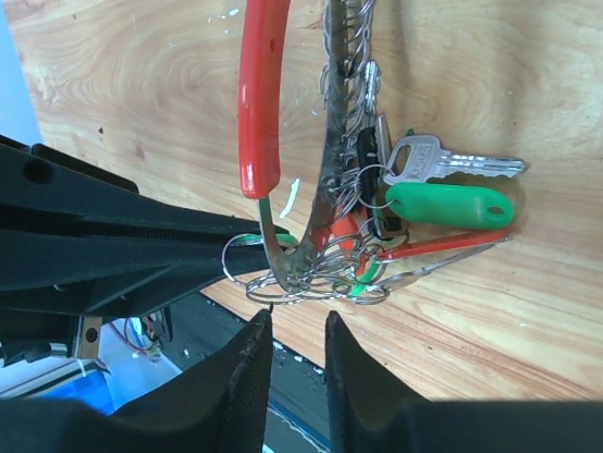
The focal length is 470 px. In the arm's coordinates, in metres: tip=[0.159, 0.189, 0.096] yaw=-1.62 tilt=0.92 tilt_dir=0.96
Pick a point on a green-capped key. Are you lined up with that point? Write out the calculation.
Green-capped key: pixel (451, 206)
Going straight down, the gripper lands at: (426, 260)
Error right in the image: about 0.007 m
Error up in the image: about 0.024 m
Image right, in the arm's axes = (cos(yaw), sin(yaw)) = (cos(-1.62), sin(-1.62)) = (-0.049, -0.999)
Image up, in the arm's axes = (-sin(yaw), cos(yaw)) = (0.999, -0.049)
Move = error right * image right + error up * image up = 0.007 * (-0.049, -0.999) + 0.024 * (0.999, -0.049) = (0.024, -0.008) m
Goal = tip + move = (0.159, 0.189) + (0.024, -0.008) = (0.183, 0.181) m
Distance to move = sqrt(0.024^2 + (-0.008)^2) = 0.025 m
Lined up (within 0.02 m)? 0.025 >= 0.02, so no
